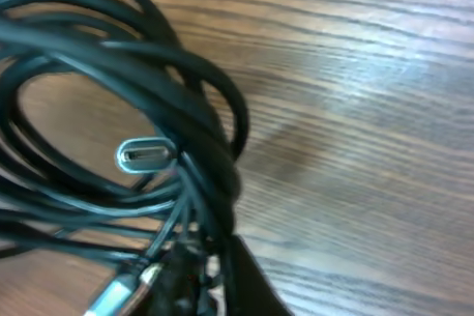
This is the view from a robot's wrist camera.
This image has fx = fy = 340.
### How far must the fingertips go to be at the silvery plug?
3.5 cm

